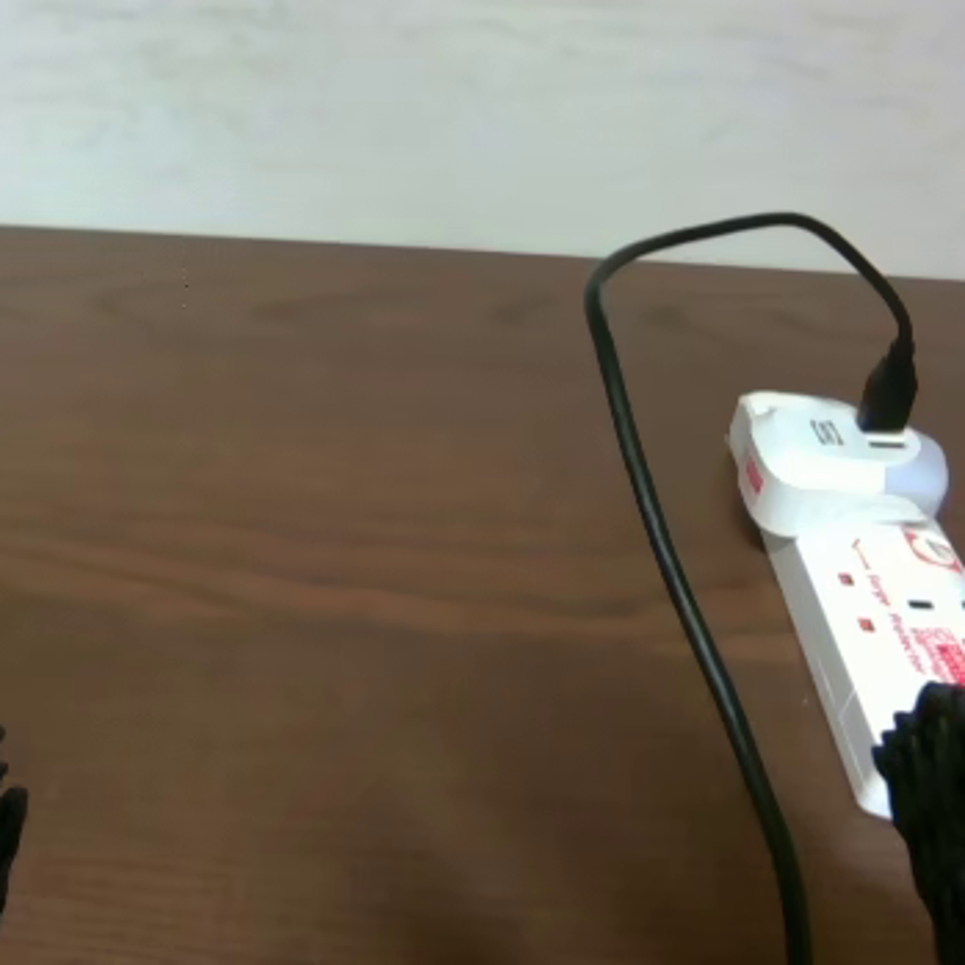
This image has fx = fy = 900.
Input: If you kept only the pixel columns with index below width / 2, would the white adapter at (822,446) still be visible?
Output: No
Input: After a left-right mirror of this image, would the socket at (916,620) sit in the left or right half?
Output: Left
